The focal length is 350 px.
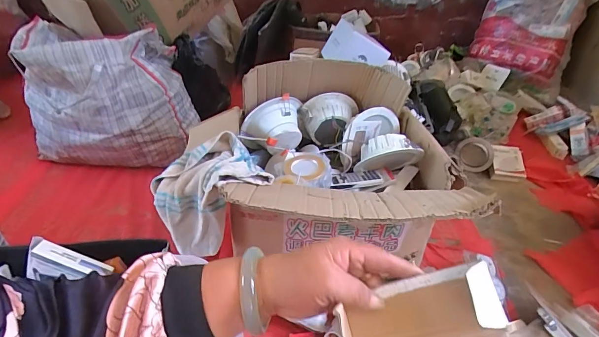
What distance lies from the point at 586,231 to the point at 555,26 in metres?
0.941

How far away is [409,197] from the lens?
62.1 cm

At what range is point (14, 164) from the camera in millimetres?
1384

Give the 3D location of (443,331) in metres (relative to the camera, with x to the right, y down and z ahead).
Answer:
(0.116, 0.132, 0.283)

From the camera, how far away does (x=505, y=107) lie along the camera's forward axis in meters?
1.387

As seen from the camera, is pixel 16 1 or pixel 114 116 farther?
pixel 16 1

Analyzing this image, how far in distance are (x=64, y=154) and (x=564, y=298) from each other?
159.1 centimetres

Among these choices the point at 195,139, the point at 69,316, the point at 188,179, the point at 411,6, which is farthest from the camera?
the point at 411,6

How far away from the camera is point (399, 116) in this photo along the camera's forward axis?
907 mm

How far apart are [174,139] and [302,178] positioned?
2.222 ft

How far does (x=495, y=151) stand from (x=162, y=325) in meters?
1.315

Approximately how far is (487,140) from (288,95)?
0.827 meters

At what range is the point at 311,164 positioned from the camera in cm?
80.5

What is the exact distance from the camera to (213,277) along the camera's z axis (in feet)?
1.002

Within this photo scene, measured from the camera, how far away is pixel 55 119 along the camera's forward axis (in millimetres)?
1146

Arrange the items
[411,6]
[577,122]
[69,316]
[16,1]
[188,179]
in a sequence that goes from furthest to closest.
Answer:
[16,1], [411,6], [577,122], [188,179], [69,316]

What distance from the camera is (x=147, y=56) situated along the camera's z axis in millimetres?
1253

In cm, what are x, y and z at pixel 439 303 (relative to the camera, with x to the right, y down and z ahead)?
(11.6, 11.2, 29.0)

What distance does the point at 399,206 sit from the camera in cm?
57.5

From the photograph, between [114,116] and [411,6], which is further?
[411,6]

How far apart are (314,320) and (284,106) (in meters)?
0.513

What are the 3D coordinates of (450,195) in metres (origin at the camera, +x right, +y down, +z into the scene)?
(0.269, 0.049, 0.623)

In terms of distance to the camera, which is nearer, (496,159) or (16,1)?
(496,159)
